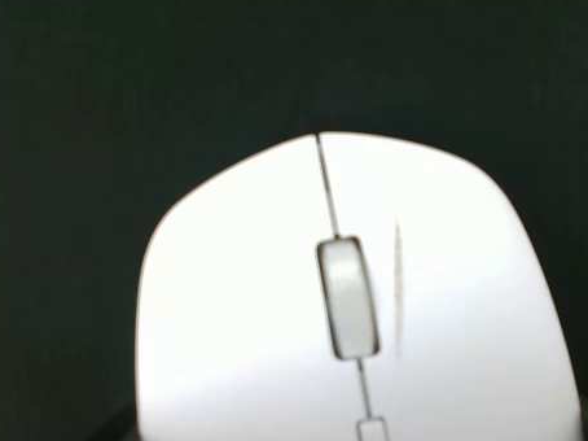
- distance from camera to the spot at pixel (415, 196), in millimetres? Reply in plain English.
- The camera sees the spot at pixel (415, 196) at a depth of 105 mm.
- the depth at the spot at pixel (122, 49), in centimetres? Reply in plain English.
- The spot at pixel (122, 49) has a depth from the camera of 12.9 cm.
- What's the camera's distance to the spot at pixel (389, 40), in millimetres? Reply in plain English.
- The camera sees the spot at pixel (389, 40) at a depth of 130 mm.
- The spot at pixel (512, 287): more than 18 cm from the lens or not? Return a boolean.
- False
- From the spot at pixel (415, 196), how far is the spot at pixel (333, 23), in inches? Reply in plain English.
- Straight-line distance, the spot at pixel (415, 196) to the spot at pixel (333, 23): 1.5 in.
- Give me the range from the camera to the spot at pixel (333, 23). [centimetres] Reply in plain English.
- From where the picture was taken, the spot at pixel (333, 23) is about 13.0 cm away.
